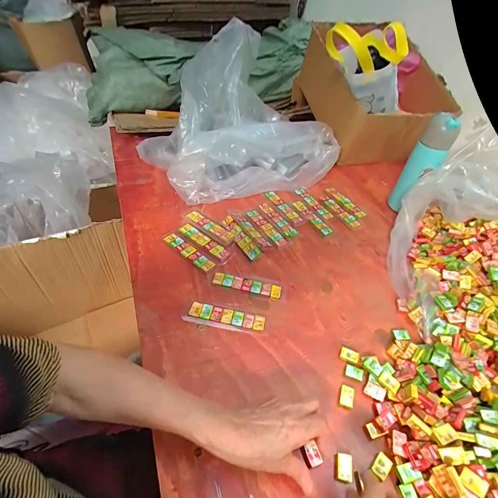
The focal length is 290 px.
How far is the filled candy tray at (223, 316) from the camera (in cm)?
45.6
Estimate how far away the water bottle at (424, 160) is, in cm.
62.9
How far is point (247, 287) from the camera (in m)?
0.496
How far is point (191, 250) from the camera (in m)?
0.540
